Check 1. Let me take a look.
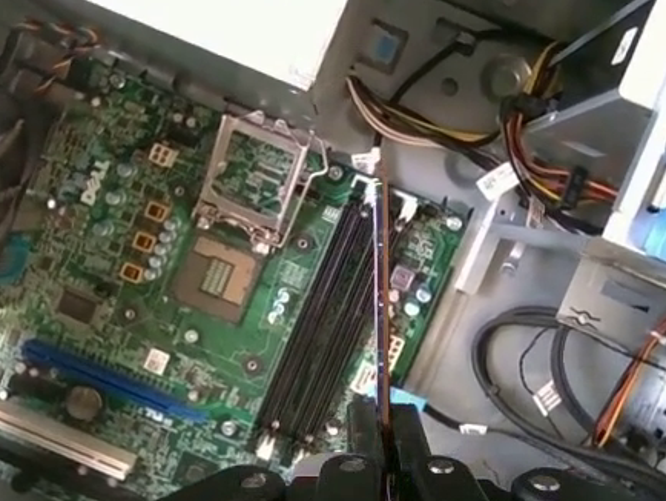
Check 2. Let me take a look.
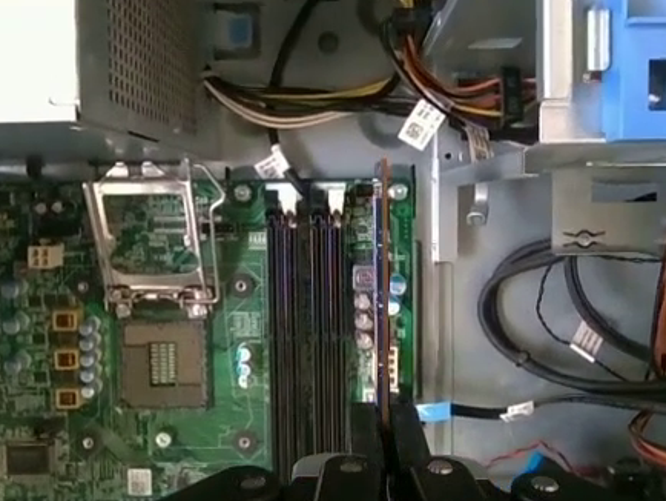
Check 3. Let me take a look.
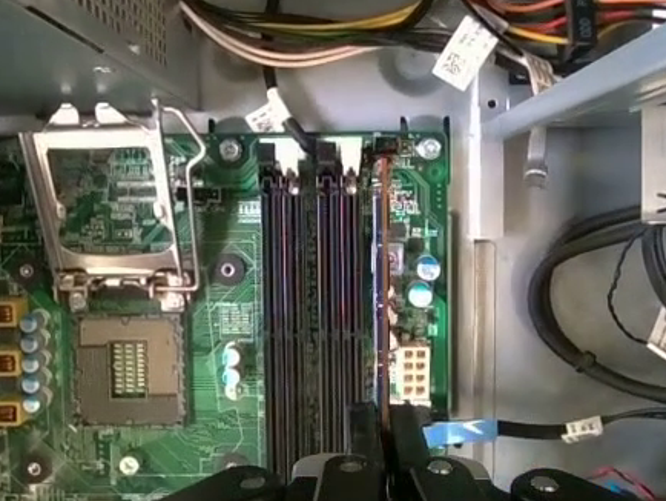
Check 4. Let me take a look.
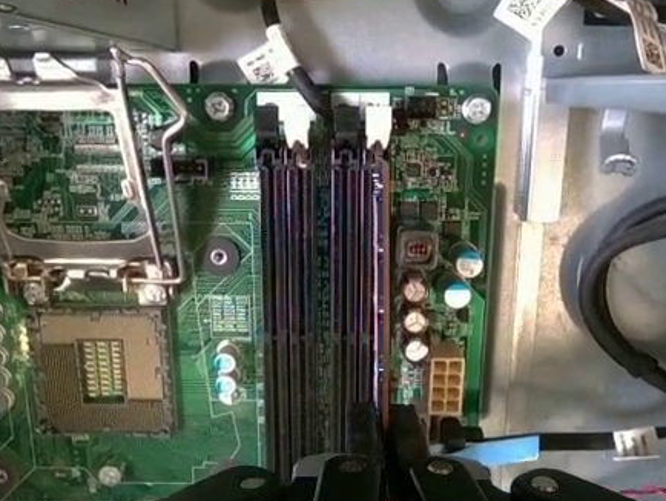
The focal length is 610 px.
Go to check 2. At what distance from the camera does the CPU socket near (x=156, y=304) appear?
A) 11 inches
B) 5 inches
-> A) 11 inches
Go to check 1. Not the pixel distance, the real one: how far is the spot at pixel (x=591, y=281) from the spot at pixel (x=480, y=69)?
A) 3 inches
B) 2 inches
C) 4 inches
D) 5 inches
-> D) 5 inches
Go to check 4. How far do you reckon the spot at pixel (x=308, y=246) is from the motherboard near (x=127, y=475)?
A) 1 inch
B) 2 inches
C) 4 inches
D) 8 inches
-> C) 4 inches
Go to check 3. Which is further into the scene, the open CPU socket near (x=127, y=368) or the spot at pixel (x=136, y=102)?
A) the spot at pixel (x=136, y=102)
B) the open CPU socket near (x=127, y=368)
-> B) the open CPU socket near (x=127, y=368)
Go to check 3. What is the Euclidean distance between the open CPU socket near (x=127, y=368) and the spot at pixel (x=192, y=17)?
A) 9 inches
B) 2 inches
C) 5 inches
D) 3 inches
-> C) 5 inches
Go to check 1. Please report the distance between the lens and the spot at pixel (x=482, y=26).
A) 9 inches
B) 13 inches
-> B) 13 inches
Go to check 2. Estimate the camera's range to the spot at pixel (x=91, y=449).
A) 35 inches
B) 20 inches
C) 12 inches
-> C) 12 inches
